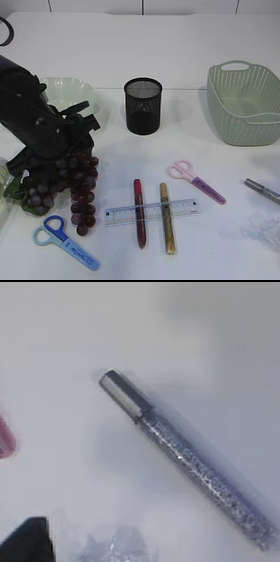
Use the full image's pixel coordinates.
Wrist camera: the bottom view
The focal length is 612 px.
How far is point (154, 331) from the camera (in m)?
0.36
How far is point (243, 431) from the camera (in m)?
0.34
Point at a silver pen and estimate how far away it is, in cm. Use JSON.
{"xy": [189, 457], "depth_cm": 32.3}
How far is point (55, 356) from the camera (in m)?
0.35
